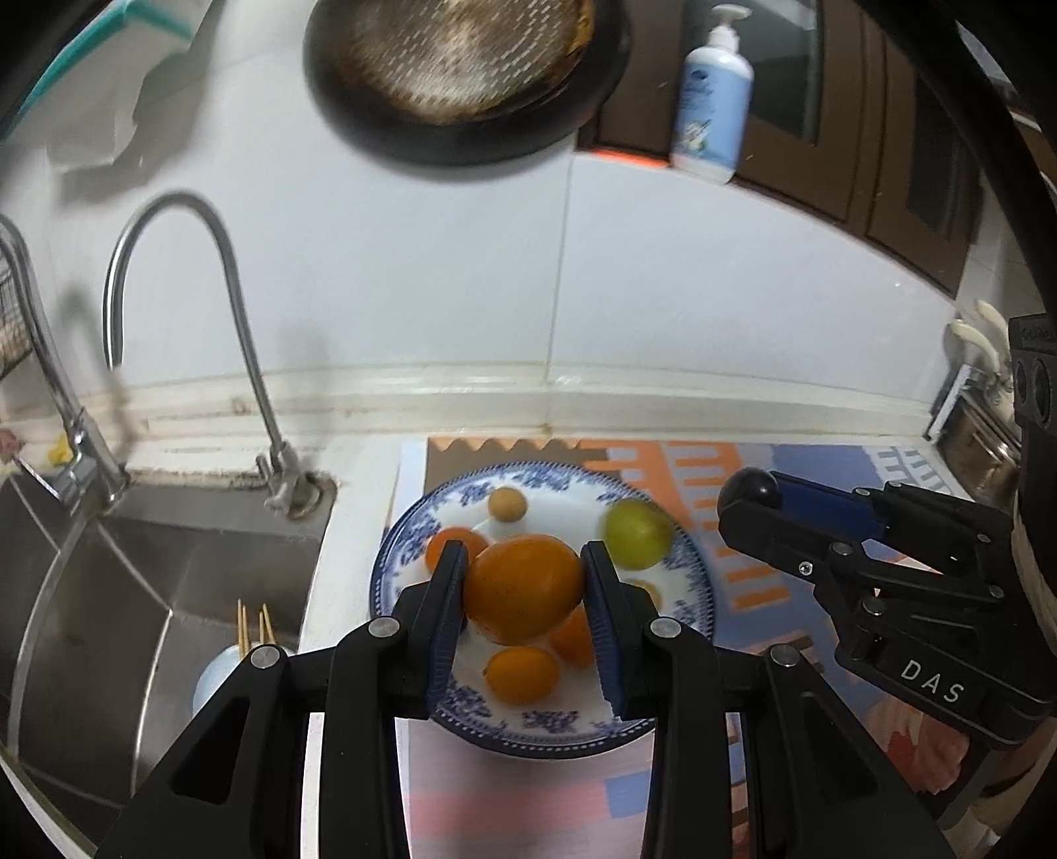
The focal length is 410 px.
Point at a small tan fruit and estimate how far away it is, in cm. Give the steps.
Pixel: (507, 504)
Edge pixels: (487, 504), (528, 504)
Apparent size = 528 - 487 = 41 px
Actual size ≈ 2.8 cm
Distance = focal length × actual size / apparent size = 410 × 2.8 / 41 = 28.0 cm
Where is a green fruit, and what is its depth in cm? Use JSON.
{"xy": [636, 534], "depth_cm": 24.1}
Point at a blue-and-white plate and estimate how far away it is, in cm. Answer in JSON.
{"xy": [542, 724], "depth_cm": 17.4}
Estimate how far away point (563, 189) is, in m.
0.256
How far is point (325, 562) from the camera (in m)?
0.253
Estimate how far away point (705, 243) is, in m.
0.288
